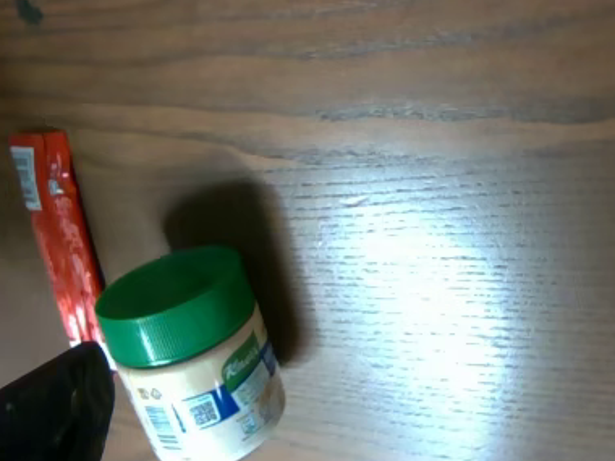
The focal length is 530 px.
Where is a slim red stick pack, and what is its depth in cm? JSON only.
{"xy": [41, 154], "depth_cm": 26.2}
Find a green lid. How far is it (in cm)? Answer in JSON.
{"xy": [178, 303], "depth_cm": 21.1}
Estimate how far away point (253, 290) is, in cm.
26.8
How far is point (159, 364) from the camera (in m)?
0.212
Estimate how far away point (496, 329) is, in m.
0.240
